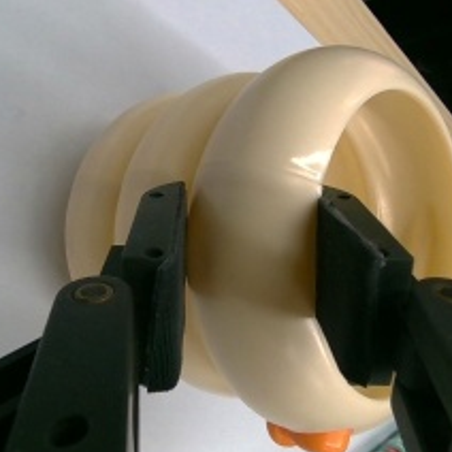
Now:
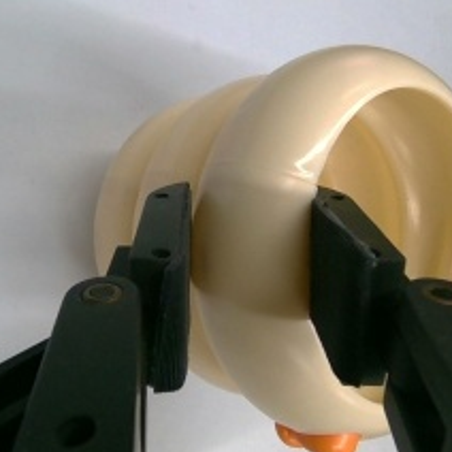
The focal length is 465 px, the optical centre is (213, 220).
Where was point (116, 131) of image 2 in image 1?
hidden
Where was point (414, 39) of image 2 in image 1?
hidden
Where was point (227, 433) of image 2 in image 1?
out of view
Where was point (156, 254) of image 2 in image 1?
on the gripper
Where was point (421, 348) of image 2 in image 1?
on the gripper
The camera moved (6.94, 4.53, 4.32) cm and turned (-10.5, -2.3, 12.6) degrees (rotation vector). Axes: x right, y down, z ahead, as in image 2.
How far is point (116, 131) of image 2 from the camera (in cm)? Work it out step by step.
Match in image 1: hidden, so can't triangulate
Depth by eye ≈ 19.8 cm
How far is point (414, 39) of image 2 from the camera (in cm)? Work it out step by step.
Match in image 1: hidden, so can't triangulate
Depth by eye ≈ 38.9 cm
